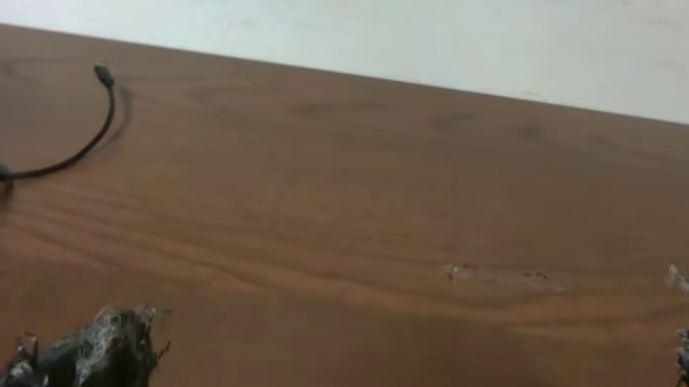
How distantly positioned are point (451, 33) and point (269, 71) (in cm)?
20.0

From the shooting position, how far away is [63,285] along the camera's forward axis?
33.0cm

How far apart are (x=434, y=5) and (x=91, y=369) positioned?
0.516 metres

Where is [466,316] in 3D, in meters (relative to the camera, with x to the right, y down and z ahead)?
(0.073, 0.073, 0.318)

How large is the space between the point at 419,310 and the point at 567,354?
0.288 feet

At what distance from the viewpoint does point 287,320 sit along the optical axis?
31.3 cm

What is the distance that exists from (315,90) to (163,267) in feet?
0.904

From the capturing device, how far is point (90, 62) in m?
0.581

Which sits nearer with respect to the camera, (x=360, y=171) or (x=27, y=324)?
(x=27, y=324)

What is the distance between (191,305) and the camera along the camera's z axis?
0.321 m

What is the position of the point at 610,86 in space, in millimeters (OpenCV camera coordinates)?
(284, -114, 542)

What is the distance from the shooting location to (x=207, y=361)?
0.290 m

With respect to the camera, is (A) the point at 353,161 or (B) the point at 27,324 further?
(A) the point at 353,161

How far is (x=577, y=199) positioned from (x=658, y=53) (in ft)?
0.718

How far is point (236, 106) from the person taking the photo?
20.43 inches

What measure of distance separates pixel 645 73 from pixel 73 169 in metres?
0.537

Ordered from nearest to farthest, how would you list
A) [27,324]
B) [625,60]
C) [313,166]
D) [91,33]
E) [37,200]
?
[27,324] < [37,200] < [313,166] < [625,60] < [91,33]

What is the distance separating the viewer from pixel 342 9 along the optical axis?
55.4cm

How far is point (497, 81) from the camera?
22.18 inches

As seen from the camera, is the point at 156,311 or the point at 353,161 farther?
the point at 353,161

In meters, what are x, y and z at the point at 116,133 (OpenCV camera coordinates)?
(-0.188, -0.051, 0.470)

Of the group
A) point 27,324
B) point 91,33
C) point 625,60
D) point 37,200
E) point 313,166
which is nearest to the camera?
point 27,324

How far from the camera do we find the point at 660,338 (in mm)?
307
